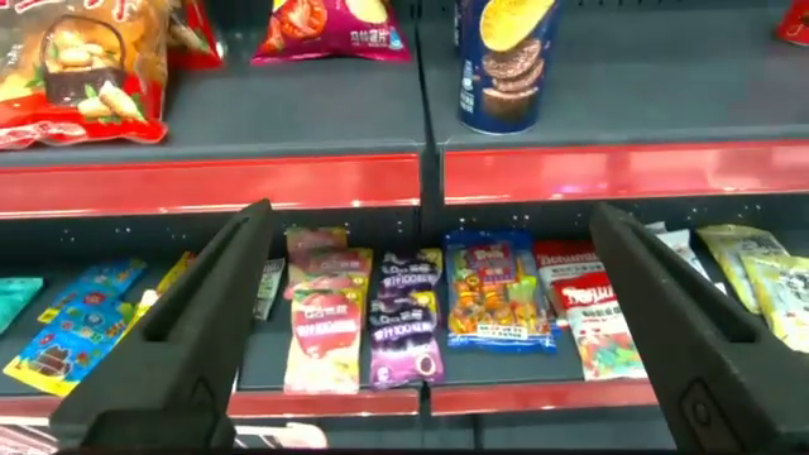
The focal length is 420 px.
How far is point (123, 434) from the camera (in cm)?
6.1
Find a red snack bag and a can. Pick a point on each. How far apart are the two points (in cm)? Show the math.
Red snack bag: pixel (316, 27), depth ~ 41.5 cm
Can: pixel (507, 25), depth ~ 27.0 cm
Offset in the image plane ~ 17.0 cm
Depth offset = 41.5 - 27.0 = 14.5 cm
Total distance = sqrt(offset in the image plane**2 + depth offset**2) = sqrt(17.0**2 + 14.5**2) = 22.3 cm
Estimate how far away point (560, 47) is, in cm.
45.3
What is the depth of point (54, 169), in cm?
33.2
